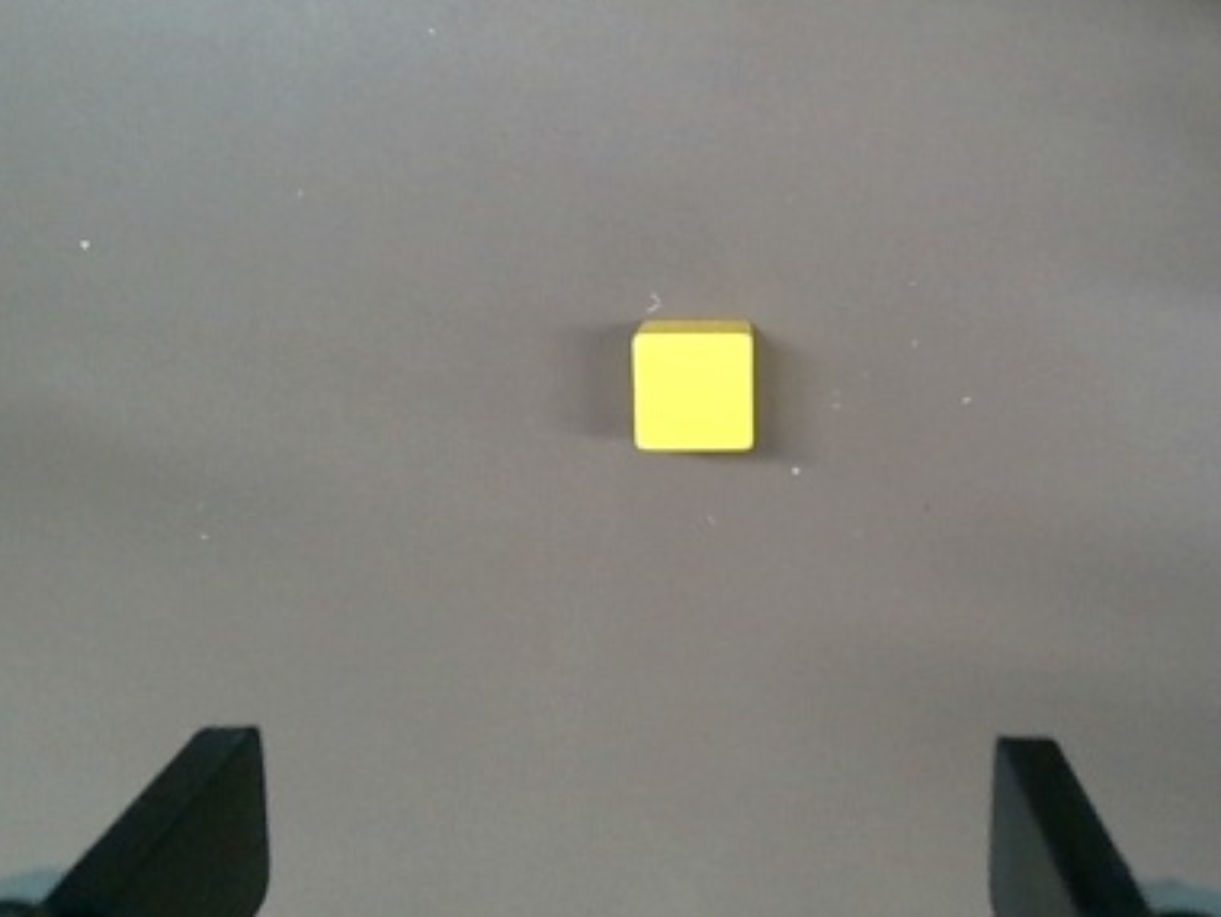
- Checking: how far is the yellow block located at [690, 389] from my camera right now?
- 0.515m
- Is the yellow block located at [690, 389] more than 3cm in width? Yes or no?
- yes
